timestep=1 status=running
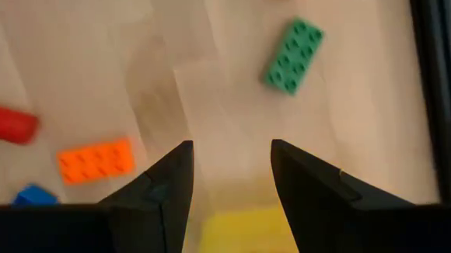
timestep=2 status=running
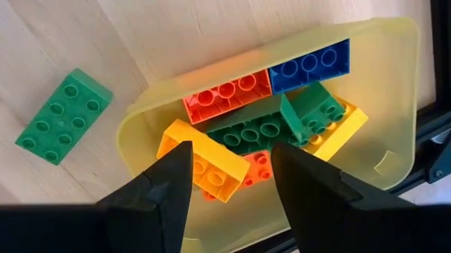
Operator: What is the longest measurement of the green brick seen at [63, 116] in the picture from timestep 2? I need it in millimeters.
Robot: 66 millimeters
